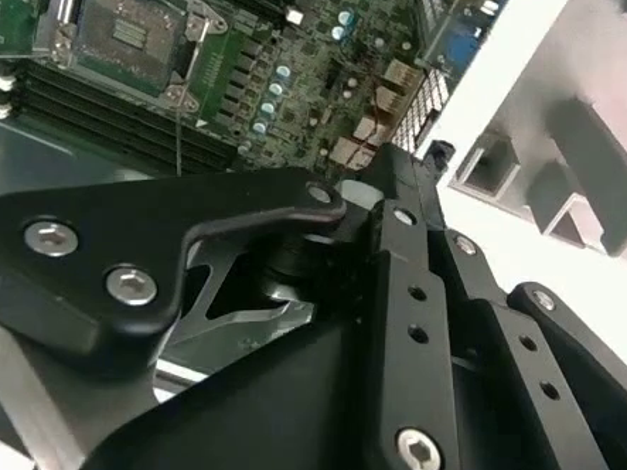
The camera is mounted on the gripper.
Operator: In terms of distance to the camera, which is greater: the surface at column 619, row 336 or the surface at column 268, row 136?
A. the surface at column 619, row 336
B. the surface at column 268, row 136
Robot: A
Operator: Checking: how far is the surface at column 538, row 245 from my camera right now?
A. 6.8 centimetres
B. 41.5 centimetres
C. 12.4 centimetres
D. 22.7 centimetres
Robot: B
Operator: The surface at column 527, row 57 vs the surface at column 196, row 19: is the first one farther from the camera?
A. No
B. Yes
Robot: A
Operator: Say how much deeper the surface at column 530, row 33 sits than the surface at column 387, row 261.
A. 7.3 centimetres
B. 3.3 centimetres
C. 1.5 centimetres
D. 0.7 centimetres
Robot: A
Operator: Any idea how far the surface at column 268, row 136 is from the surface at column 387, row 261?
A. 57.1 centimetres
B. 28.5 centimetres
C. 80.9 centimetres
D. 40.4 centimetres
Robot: B
